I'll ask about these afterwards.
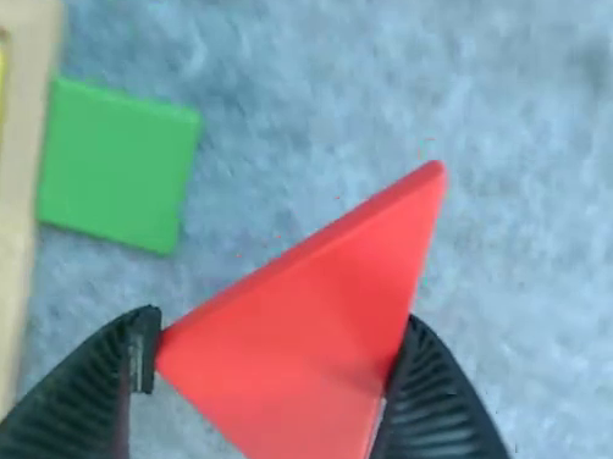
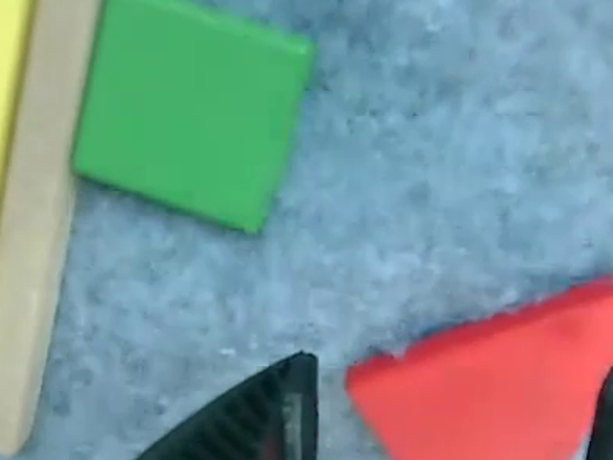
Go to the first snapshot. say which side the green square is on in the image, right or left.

Left.

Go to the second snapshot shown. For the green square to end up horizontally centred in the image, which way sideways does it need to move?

Right.

